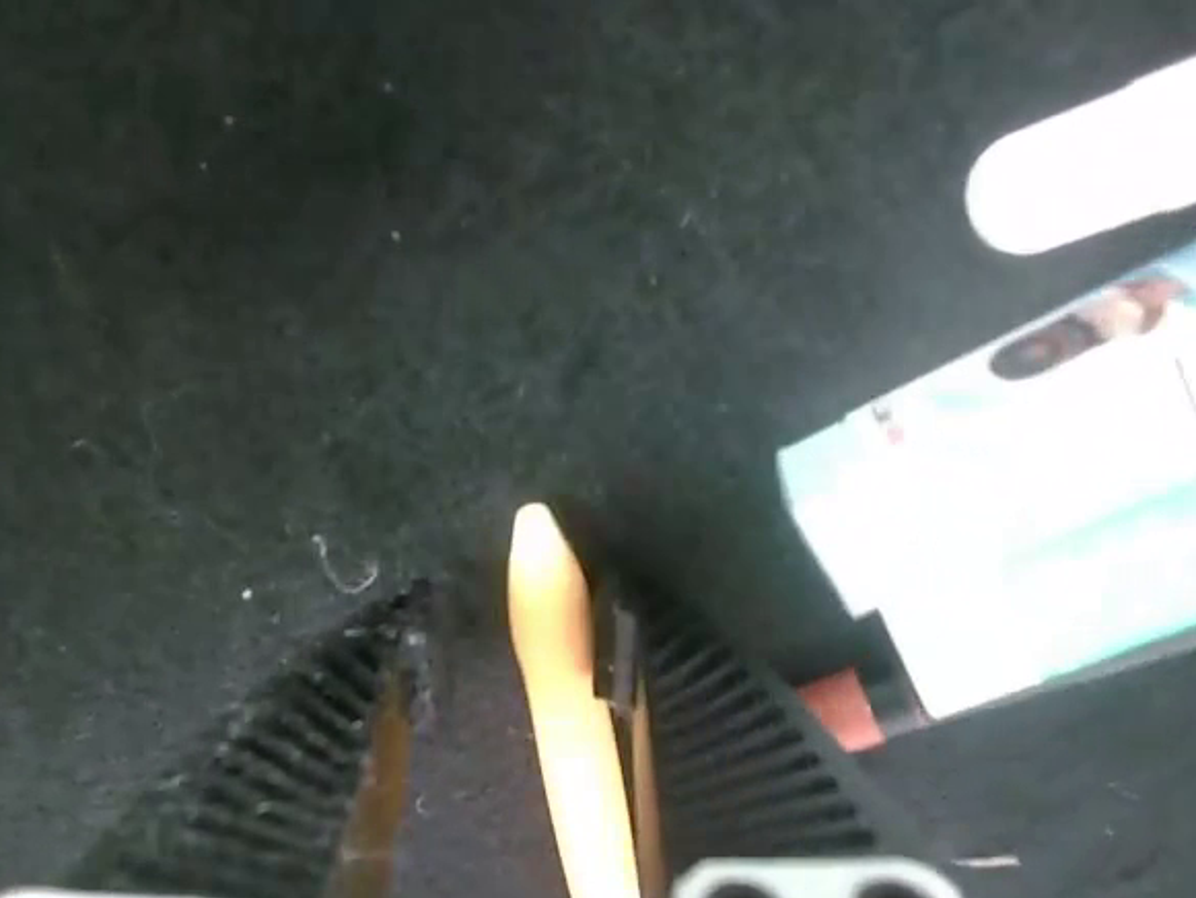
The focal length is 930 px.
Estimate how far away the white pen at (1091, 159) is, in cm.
9.6
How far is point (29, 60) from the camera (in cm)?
9.7
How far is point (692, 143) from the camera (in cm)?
9.7
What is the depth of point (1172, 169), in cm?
9.4
